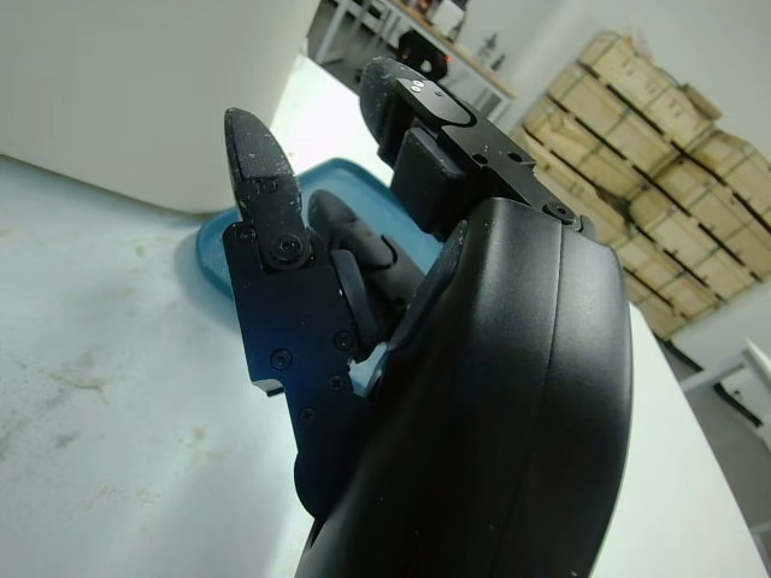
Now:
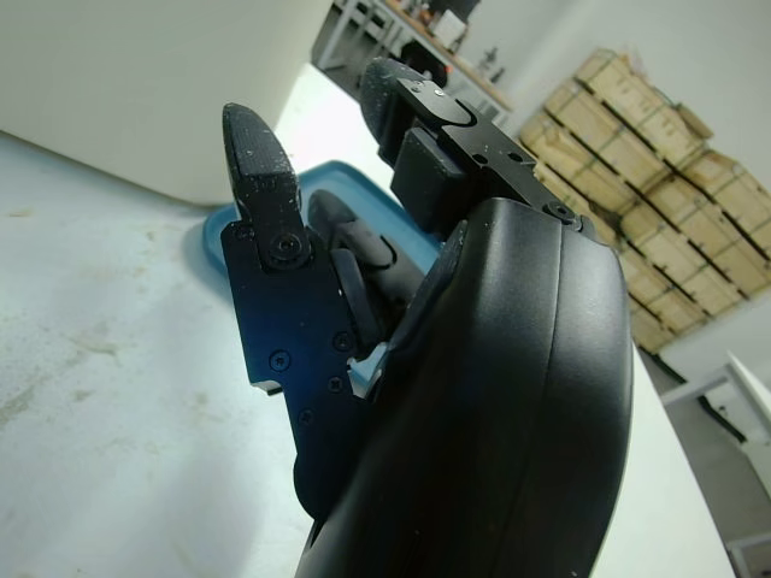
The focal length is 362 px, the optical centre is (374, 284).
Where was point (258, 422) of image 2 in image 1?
[263, 455]
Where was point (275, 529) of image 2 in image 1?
out of view
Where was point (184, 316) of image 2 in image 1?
[179, 339]
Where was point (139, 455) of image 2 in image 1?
[130, 506]
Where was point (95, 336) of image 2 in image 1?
[79, 370]
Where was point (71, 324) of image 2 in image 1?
[51, 358]
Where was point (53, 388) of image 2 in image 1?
[32, 433]
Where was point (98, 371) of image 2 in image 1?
[82, 410]
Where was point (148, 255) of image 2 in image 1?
[137, 274]
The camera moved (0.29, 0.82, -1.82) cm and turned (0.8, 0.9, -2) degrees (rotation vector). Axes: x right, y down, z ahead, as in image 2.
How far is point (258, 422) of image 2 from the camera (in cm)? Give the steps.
Same point in image 1: (263, 455)
Lens distortion: small
With the camera's turn undone = (263, 455) rotated by (-0.8, -0.9, 2) degrees = (250, 458)
Shift in y = 458 − 422 = 36 px
Pixels from centre = 458 − 284 = 174 px
Depth = (focal length × move down − pixels from centre × move ahead) / shift = (362 × 0.82 − 174 × (-1.82)) / 36 = (296.84 − (-316.68)) / 36 = 613.52 / 36 = 17.0 cm
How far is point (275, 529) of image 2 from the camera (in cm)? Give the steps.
Same point in image 1: out of view, so can't triangulate
Depth by eye ≈ 14.5 cm
